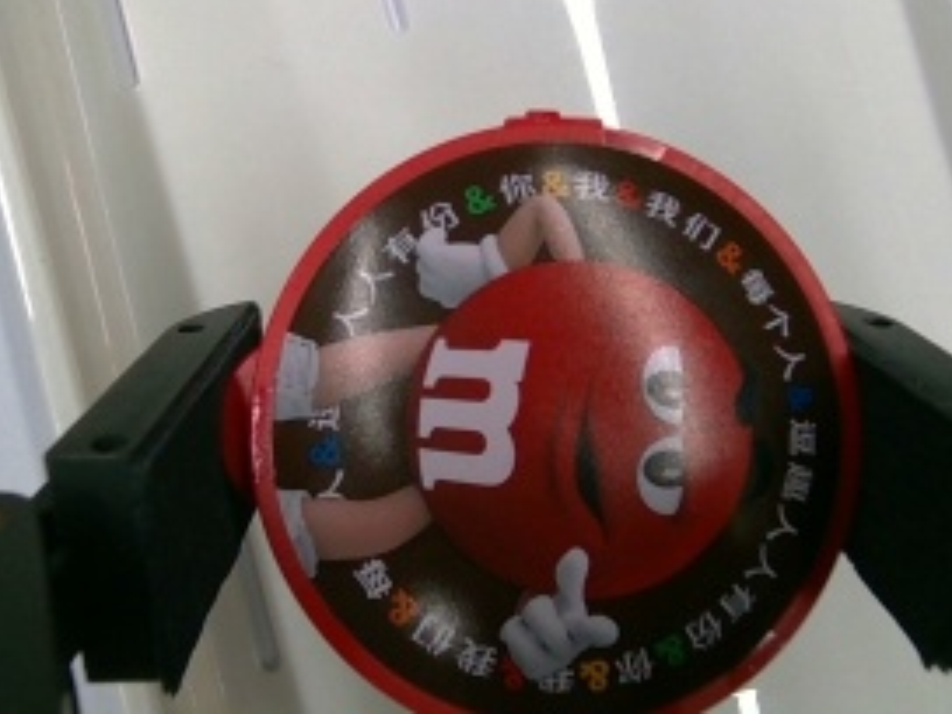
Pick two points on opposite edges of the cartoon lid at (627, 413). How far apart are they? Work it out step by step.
True size ≈ 5.8 cm
Edges: (260, 413), (855, 413)
Size in the image = 855 - 260 = 595 px
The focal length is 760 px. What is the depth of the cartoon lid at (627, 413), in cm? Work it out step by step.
Depth = focal length * true size / size in the image = 760 * 5.8 / 595 = 7.4 cm
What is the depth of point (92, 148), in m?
0.149
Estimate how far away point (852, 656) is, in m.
0.158
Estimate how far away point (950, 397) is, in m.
0.071
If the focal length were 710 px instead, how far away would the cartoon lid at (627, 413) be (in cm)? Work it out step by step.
Depth = focal length * true size / size in the image = 710 * 5.8 / 595 = 6.9 cm
